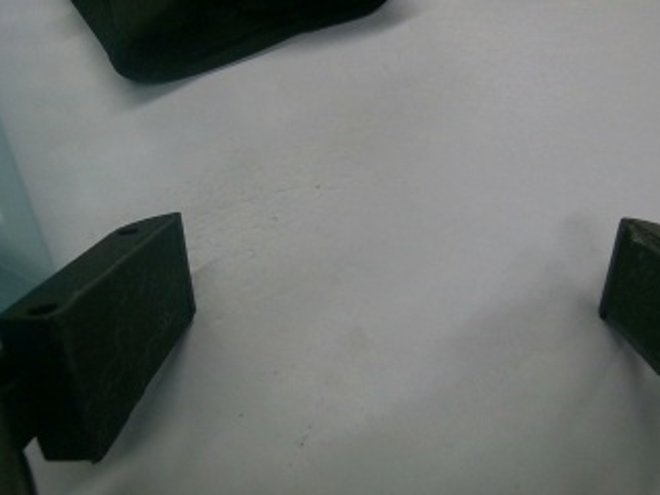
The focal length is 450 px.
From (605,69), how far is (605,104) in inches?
0.55

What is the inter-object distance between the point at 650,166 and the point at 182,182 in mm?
122

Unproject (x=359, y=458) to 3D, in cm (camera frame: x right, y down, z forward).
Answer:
(0.6, 4.1, 8.6)

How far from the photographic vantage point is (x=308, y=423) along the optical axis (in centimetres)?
8.9

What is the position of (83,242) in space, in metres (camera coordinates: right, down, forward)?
(-0.058, -0.001, 0.110)

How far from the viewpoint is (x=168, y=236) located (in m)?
0.084

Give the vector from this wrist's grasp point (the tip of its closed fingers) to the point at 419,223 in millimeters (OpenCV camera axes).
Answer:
(7, -1, 0)

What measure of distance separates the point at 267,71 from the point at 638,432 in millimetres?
128

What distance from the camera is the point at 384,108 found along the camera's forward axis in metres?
0.123

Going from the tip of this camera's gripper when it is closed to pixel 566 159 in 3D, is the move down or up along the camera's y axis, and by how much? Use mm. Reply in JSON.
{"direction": "up", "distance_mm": 19}

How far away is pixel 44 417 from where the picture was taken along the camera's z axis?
0.063m

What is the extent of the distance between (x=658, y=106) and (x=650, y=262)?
0.245ft

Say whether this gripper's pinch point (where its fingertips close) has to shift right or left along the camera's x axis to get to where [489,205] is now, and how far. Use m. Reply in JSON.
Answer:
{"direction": "right", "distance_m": 0.025}

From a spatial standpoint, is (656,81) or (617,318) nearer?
(617,318)

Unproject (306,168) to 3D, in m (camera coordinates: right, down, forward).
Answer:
(-0.006, -0.020, 0.116)

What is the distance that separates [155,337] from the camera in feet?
0.262

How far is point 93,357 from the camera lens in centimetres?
6.5

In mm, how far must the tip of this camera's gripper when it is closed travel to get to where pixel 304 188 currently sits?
24

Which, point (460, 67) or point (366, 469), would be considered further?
point (460, 67)

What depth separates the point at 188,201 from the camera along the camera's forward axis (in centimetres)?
11.3

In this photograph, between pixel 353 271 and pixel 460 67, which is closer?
pixel 353 271

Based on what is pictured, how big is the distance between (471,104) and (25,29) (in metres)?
0.135

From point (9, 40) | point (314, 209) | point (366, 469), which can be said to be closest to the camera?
point (366, 469)

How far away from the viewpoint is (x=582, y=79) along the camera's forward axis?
0.125 meters

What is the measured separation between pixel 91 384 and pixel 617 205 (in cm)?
11.7

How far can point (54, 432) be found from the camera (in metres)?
0.064

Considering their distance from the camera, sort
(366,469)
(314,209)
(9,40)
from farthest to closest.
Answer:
1. (9,40)
2. (314,209)
3. (366,469)
